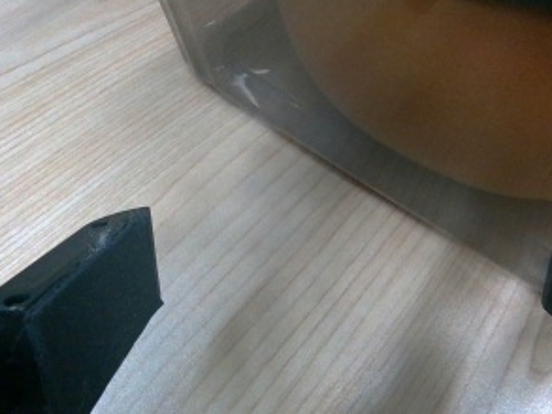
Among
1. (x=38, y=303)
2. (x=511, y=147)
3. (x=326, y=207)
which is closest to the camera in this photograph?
(x=38, y=303)

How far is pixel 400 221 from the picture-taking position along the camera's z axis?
138 millimetres

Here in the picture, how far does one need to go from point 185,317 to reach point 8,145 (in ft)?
0.313

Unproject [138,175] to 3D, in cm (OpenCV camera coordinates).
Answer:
(-4.8, -1.1, 15.0)

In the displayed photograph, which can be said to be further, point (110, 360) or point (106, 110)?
point (106, 110)

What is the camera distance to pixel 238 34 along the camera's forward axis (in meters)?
0.132

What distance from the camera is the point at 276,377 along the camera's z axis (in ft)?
0.382

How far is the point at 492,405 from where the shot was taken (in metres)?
0.110

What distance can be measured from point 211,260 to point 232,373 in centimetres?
3.5

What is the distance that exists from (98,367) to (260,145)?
9.9 centimetres

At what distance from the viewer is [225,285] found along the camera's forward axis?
13.0cm

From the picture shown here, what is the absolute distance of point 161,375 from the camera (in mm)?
118

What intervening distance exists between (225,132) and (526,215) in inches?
4.21

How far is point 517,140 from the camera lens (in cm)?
8.0

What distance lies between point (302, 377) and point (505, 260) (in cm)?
7.5

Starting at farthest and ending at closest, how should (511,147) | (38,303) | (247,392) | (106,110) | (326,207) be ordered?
(106,110), (326,207), (247,392), (511,147), (38,303)

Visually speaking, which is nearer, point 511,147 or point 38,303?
point 38,303

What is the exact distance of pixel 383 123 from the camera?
3.92 inches

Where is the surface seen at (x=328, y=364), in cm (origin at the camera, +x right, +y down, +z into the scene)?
(1.5, 4.6, 11.7)

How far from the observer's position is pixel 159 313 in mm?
127

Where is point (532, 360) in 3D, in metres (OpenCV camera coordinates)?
(0.077, 0.046, 0.115)

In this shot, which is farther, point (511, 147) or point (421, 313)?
point (421, 313)
